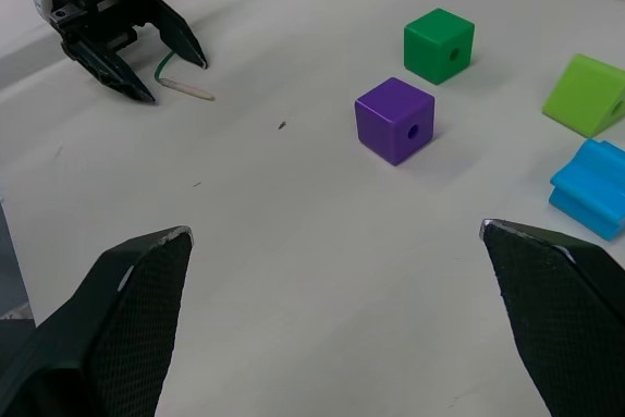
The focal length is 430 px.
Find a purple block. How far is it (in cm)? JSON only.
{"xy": [395, 114], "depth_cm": 20.2}
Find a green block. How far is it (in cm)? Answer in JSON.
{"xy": [439, 40], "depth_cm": 23.7}
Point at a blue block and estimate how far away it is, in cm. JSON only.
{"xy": [600, 187], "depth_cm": 16.9}
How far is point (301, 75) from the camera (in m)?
0.294
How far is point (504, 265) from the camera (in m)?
0.094
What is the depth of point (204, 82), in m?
0.311
